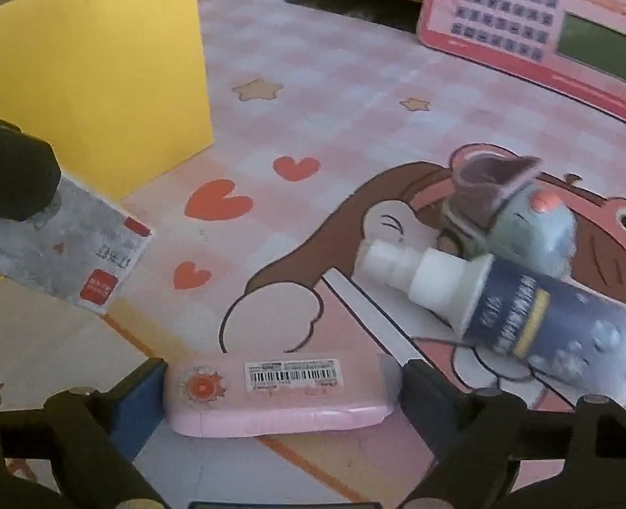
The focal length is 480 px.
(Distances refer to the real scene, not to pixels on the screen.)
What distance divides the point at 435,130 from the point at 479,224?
0.121m

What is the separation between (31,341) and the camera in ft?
0.587

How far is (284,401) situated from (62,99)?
0.525 feet

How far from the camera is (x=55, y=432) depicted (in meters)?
0.071

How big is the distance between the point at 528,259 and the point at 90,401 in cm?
15.8

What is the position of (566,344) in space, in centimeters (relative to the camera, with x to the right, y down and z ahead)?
(8.7, 3.1, 15.1)

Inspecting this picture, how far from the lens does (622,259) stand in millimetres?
216

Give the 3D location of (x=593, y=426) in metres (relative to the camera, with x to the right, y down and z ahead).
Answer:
(0.049, 0.030, 0.072)

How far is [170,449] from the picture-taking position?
151 mm

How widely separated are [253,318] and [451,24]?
1.059 ft

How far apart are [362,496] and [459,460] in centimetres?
8.5

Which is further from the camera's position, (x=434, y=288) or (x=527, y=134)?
(x=527, y=134)

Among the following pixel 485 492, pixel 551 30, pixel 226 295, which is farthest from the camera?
pixel 551 30

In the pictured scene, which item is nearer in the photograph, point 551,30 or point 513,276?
point 513,276

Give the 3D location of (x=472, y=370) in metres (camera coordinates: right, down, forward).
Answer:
(0.060, 0.043, 0.174)

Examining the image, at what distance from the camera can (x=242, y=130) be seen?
29.3 centimetres

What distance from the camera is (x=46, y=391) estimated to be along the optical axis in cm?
16.4

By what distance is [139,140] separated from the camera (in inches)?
9.30

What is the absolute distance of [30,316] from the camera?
18.9 centimetres

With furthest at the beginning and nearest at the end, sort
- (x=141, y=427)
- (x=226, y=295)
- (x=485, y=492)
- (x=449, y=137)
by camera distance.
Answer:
(x=449, y=137) > (x=226, y=295) > (x=141, y=427) > (x=485, y=492)

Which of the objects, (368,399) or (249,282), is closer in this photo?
(368,399)

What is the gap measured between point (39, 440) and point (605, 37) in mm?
419

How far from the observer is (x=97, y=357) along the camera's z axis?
0.576 feet
